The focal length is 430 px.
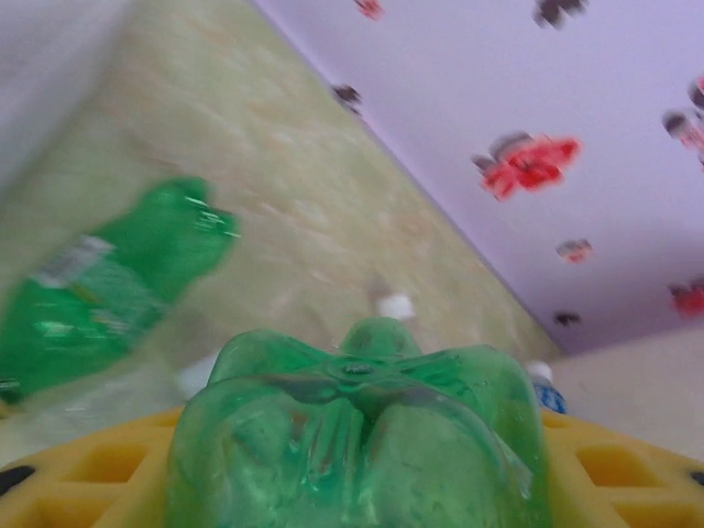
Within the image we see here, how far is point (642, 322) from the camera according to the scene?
0.651m

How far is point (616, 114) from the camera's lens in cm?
45.1

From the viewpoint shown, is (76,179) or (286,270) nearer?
(76,179)

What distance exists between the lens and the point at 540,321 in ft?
2.299

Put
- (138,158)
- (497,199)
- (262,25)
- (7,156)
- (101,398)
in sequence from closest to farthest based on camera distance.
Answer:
(7,156)
(101,398)
(138,158)
(262,25)
(497,199)

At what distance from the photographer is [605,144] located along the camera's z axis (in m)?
0.477

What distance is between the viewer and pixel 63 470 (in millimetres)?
65

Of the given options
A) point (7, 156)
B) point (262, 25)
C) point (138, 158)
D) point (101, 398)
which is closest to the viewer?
point (7, 156)

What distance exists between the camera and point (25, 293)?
19.3cm

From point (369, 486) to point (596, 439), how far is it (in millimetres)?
43

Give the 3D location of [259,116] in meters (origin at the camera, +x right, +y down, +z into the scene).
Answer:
(-0.085, -0.134, 0.392)

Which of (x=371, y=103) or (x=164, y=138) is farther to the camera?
(x=371, y=103)

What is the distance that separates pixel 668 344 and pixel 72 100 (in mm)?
603

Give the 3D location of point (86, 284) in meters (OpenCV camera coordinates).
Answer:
(-0.123, 0.010, 0.199)

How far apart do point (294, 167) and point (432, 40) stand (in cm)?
20.5

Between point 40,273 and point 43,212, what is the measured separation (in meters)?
0.070

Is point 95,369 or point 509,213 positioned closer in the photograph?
point 95,369

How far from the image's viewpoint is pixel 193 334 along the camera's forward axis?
0.286 metres

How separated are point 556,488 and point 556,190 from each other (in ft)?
1.760

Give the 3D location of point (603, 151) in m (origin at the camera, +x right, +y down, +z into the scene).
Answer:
(0.283, -0.127, 0.482)

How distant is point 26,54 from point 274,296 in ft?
0.689

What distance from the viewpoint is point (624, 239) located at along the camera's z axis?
555 millimetres

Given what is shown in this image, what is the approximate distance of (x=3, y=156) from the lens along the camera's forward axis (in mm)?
194
